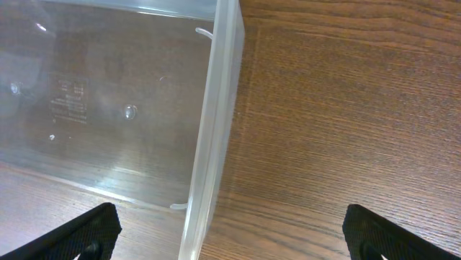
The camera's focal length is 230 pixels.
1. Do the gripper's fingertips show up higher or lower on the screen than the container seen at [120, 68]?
Lower
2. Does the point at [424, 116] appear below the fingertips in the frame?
No
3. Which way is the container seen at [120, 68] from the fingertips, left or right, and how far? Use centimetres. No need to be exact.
9 centimetres to the left
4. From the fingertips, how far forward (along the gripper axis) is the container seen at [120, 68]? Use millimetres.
About 131 millimetres
